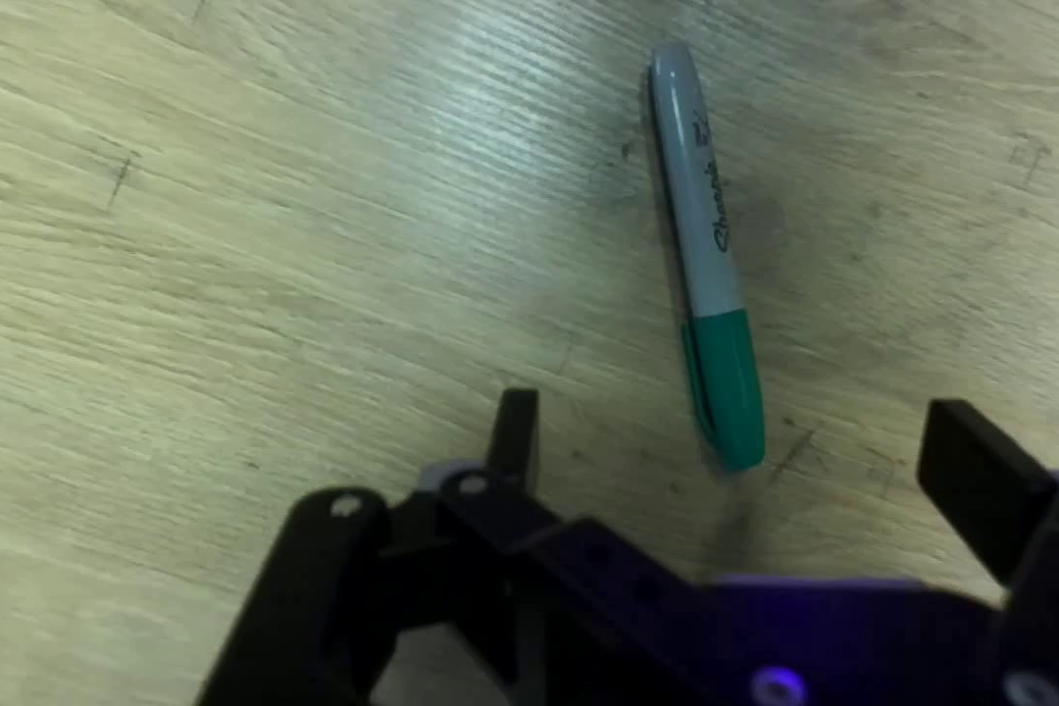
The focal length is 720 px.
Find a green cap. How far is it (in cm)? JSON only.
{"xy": [729, 386], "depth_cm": 23.5}
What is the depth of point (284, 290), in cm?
24.0
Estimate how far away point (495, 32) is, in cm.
23.9
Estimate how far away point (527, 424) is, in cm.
14.1
